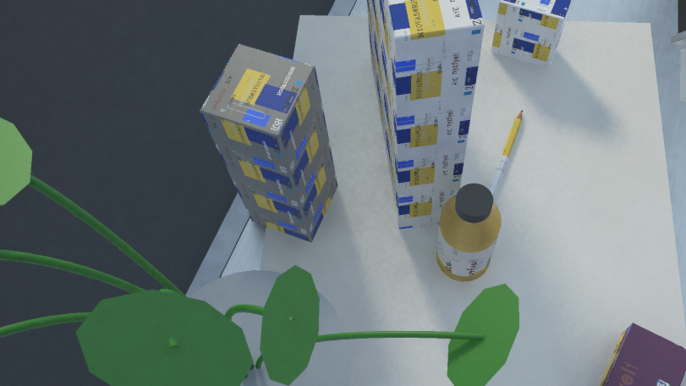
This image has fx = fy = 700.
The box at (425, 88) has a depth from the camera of 19 inches.
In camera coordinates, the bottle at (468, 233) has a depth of 23 inches.
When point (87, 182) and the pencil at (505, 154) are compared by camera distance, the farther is point (87, 182).
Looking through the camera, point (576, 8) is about 32 inches away.
